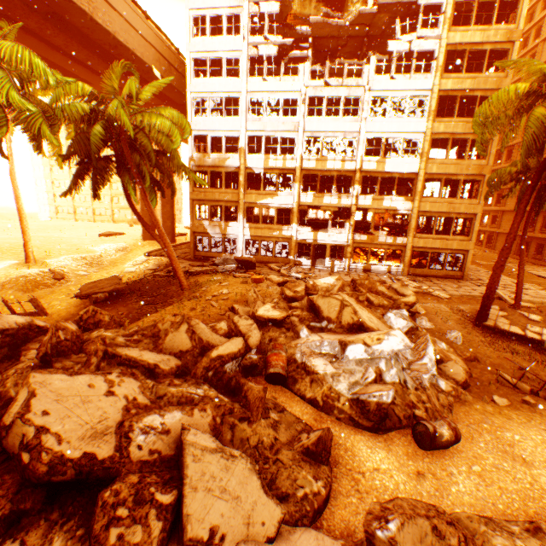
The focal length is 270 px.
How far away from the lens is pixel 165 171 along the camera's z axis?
18.5 meters

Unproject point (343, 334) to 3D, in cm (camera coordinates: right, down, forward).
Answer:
(225, 198, 872)

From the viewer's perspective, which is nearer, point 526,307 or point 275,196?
point 526,307

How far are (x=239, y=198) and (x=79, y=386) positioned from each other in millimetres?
22357

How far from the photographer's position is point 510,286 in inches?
884

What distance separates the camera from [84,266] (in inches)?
984

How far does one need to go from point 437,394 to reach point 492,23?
2682 centimetres

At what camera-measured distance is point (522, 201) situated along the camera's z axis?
12.5 m

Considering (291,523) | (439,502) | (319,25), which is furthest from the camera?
(319,25)

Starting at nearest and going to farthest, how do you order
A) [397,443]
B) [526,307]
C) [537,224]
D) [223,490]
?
[223,490] → [397,443] → [526,307] → [537,224]

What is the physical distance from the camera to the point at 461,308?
1573cm

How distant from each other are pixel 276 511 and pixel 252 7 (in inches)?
1191

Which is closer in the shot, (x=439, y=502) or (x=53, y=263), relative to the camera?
(x=439, y=502)

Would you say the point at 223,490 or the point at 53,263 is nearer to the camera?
the point at 223,490

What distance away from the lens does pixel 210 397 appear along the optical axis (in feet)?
18.1

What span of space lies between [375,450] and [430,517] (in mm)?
2085

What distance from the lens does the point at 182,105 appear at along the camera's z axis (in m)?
31.9

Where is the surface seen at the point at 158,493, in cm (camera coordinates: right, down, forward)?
(-148, 284, 352)

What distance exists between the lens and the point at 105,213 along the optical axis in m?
64.2

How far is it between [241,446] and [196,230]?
77.6ft

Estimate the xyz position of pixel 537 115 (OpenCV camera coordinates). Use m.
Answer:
(10.30, -6.12, 10.62)

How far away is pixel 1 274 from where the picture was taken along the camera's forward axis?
18969mm

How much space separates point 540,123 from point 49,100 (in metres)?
83.9
